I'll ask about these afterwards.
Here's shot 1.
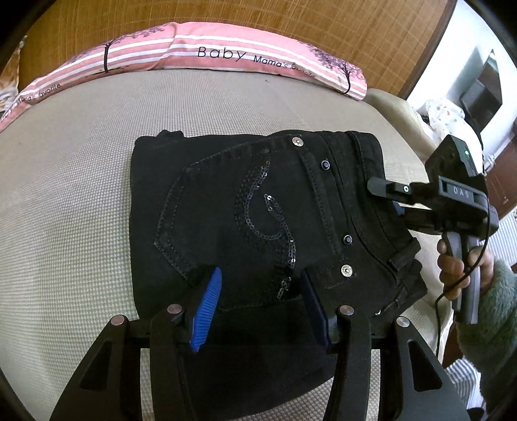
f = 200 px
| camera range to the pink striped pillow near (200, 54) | 273 millimetres |
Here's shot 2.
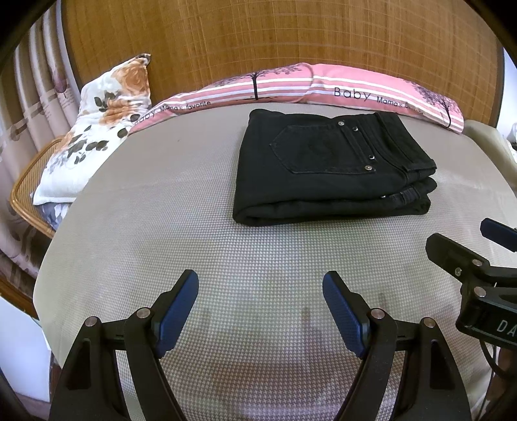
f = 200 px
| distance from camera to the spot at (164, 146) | 378 millimetres |
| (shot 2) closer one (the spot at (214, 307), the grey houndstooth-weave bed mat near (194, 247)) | The spot at (214, 307) |
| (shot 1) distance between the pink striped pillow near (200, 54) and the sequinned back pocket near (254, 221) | 356 millimetres |
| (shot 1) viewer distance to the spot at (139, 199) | 133 millimetres |
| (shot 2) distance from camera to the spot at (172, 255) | 204 millimetres |
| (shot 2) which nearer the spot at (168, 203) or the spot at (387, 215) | The spot at (387, 215) |
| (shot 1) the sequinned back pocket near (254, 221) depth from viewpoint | 140 millimetres |
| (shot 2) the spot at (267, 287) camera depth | 173 millimetres |
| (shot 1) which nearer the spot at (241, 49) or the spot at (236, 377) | The spot at (236, 377) |
